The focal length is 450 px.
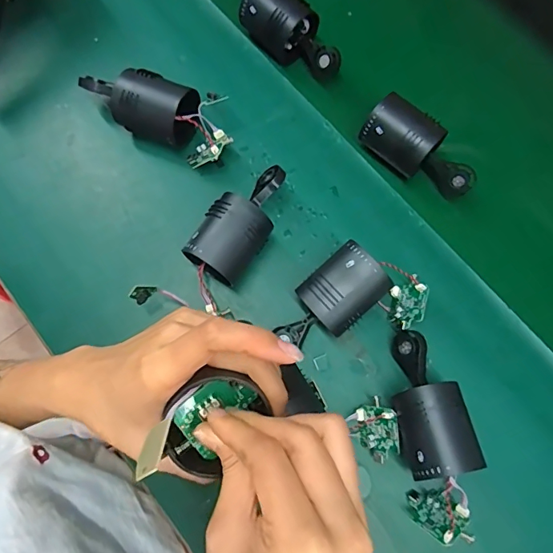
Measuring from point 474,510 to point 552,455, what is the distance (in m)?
0.082

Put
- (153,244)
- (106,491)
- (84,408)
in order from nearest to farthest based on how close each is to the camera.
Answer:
1. (84,408)
2. (106,491)
3. (153,244)

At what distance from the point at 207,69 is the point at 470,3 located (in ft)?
1.313

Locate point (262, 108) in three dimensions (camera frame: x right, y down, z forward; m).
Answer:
(-0.015, -0.175, 0.470)

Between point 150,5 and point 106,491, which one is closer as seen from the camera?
point 106,491

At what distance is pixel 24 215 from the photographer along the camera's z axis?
1.424 feet

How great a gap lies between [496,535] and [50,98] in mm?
587

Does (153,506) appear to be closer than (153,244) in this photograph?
Yes

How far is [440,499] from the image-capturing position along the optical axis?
366mm

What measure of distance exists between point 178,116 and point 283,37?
14.0 centimetres

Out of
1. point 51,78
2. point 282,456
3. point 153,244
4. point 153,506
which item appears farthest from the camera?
point 51,78

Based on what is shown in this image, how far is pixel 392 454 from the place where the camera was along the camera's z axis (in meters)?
0.390

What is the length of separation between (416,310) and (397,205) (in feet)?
0.364

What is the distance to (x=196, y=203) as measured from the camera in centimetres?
43.8

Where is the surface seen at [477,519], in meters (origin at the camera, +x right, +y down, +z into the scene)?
(0.169, 0.205, 0.380)

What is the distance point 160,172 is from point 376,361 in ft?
0.900

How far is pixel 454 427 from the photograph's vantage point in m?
0.342

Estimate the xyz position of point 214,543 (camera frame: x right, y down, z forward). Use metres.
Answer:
(-0.027, 0.116, 0.197)

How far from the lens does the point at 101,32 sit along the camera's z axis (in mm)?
487

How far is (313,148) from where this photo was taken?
1.502 ft

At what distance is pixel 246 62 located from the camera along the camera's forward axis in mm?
480

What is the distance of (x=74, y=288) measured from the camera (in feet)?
1.343

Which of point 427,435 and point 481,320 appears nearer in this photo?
point 427,435
